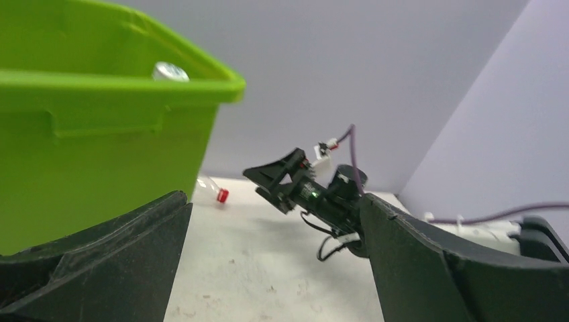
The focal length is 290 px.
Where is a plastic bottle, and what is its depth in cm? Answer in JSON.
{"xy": [210, 194], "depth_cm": 72.7}
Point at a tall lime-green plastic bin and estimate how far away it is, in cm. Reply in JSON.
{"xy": [105, 130], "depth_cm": 22.5}
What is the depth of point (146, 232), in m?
0.104
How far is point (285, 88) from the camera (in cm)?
72.0
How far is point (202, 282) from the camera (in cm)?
52.1
